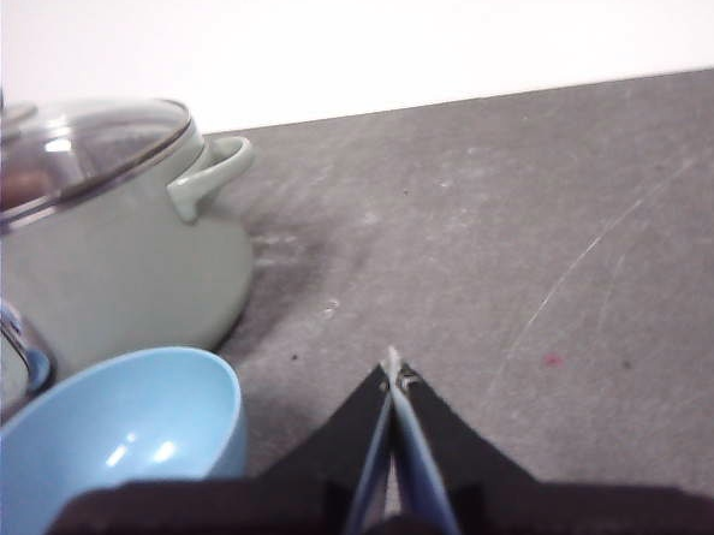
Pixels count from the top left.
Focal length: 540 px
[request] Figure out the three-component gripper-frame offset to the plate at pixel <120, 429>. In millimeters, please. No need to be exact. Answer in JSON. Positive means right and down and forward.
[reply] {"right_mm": -143, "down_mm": 109, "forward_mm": 122}
